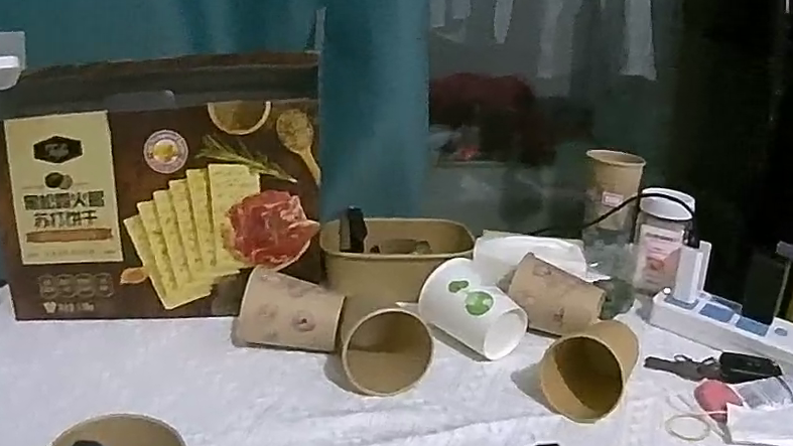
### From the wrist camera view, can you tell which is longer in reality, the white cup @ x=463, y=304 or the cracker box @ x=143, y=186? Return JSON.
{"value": "cracker box"}

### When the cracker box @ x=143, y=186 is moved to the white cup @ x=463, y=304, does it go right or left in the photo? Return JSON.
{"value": "right"}

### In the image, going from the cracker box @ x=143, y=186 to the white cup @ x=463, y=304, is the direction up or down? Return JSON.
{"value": "down"}

